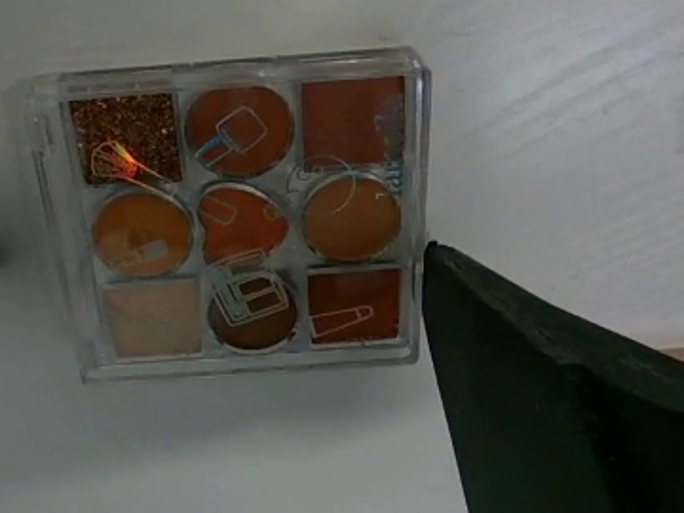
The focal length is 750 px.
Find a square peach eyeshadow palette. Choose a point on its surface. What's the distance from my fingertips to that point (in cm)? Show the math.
Where the fingertips would meet: at (205, 257), depth ≈ 14.9 cm
Square peach eyeshadow palette: at (234, 206), depth ≈ 14.5 cm
Ahead = object depth - fingertip depth = 14.5 - 14.9 = -0.4 cm
Right of the fingertips ≈ 0.6 cm
Down from the fingertips ≈ -1.0 cm
Total distance = √(ahead² + right² + down²) = √((-0.4)² + 0.6² + (-1.0)²) = 1.2 cm
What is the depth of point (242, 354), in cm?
16.3
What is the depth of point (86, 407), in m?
0.172
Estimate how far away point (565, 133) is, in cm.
14.2
